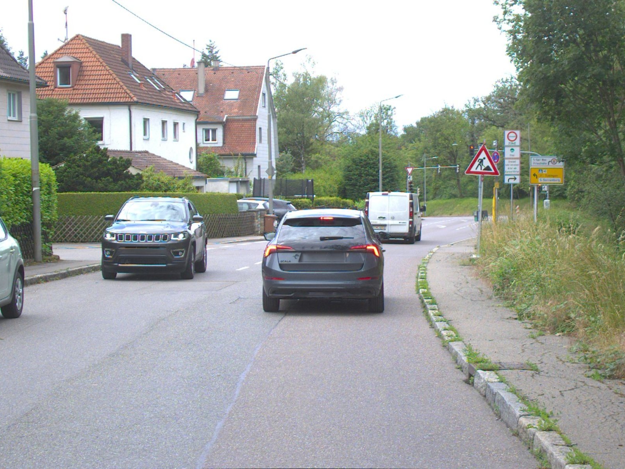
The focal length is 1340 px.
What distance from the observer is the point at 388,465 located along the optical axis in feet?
26.9

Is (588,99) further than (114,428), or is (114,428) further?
(588,99)

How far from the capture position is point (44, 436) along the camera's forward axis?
893cm

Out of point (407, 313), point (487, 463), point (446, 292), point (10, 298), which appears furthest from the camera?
point (446, 292)

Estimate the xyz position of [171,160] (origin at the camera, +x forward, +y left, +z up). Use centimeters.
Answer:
(6806, 717, 373)

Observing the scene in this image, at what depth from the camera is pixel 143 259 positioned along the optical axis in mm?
25714

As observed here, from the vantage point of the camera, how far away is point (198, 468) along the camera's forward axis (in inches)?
316

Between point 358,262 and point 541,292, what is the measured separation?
2.54m

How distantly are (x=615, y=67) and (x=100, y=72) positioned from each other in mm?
43709

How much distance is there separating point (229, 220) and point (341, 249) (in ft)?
118

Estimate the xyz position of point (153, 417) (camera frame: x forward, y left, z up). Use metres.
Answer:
(9.70, 1.15, -1.32)

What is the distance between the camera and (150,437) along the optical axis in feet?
29.2

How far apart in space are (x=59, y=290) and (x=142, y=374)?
12.0 meters

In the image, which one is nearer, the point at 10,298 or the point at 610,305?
the point at 610,305

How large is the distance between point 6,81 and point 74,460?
1885 inches

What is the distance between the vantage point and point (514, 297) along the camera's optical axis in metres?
19.8

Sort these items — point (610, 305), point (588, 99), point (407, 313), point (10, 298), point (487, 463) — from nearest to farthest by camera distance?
point (487, 463), point (610, 305), point (10, 298), point (407, 313), point (588, 99)

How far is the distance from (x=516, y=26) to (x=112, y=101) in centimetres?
3916

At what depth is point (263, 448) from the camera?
873 centimetres

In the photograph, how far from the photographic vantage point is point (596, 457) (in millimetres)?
7880

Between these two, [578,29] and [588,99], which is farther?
[588,99]

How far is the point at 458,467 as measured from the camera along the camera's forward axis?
820cm

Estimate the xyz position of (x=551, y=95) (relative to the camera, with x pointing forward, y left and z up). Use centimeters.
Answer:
(3768, -672, 388)
